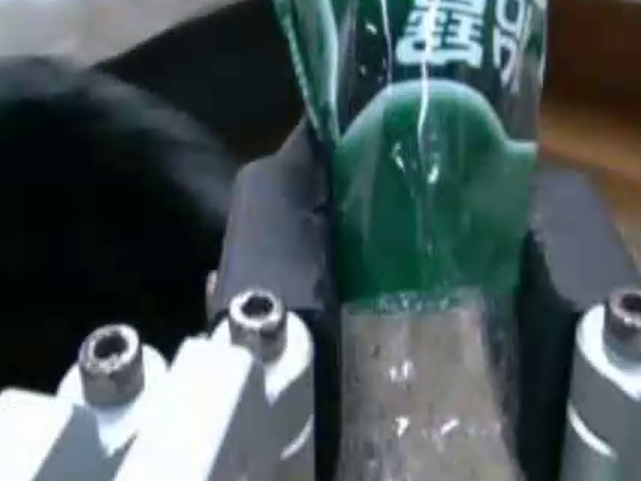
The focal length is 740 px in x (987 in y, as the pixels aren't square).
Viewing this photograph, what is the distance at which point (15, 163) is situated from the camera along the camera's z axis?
277 millimetres

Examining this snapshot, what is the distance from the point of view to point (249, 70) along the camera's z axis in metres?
1.02

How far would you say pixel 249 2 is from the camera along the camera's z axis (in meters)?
0.99

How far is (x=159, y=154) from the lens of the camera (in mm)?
268

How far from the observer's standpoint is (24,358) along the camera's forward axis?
0.31 metres
